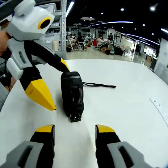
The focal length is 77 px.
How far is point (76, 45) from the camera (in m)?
4.059
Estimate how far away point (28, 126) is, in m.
0.145
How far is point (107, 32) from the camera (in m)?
4.174
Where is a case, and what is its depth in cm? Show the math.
Location: (71, 94)
Endpoints: (62, 97), (83, 96)
Size in the image = sqrt((83 - 62)**2 + (97 - 96)**2) = 21 px
Actual size ~ 4.3 cm
Depth = focal length * actual size / size in the image = 77 * 4.3 / 21 = 15.8 cm
